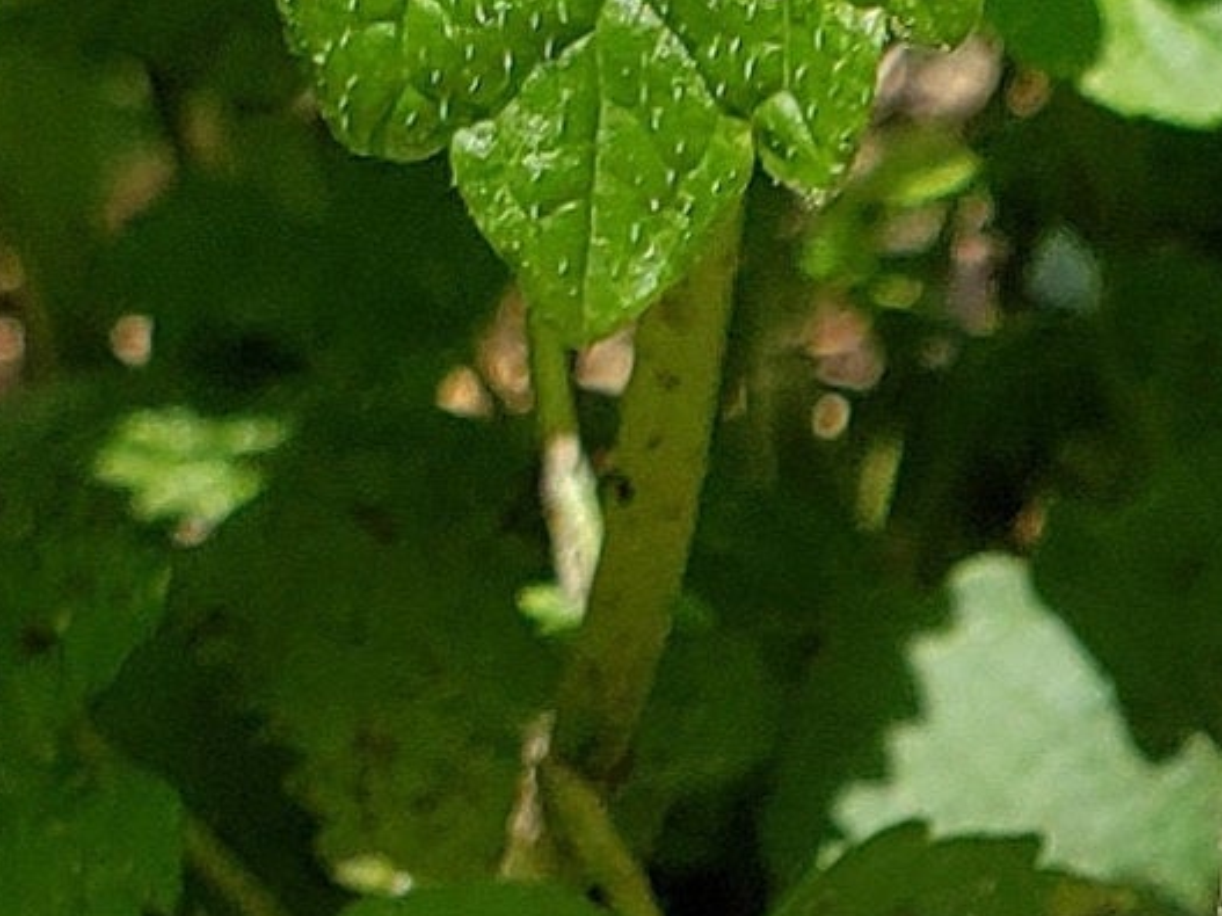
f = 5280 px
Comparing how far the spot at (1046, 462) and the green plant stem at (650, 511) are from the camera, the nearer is the green plant stem at (650, 511).
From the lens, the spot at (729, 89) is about 12.2cm away.
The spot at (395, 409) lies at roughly 17.0cm from the camera.
